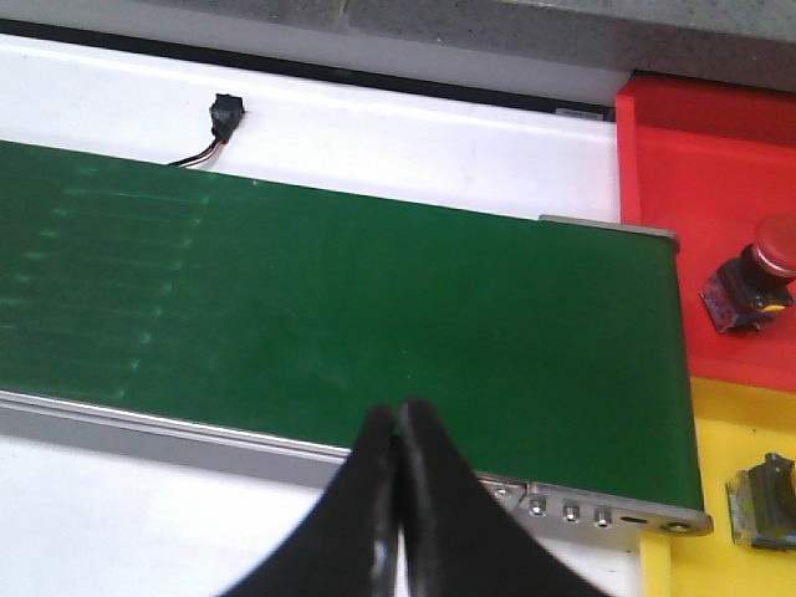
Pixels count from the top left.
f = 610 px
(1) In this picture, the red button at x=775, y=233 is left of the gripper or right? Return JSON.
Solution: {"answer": "right"}
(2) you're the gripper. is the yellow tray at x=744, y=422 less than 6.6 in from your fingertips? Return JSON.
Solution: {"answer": false}
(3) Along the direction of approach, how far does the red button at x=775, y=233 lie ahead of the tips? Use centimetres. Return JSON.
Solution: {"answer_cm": 23.0}
